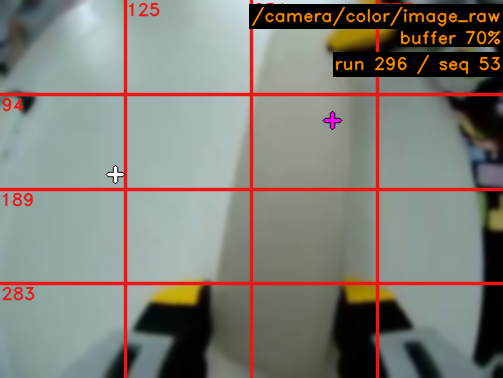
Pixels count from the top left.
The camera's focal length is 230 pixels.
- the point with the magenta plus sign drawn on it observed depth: 106mm.
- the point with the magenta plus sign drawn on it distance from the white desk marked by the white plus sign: 162mm.
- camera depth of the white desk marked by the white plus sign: 159mm.
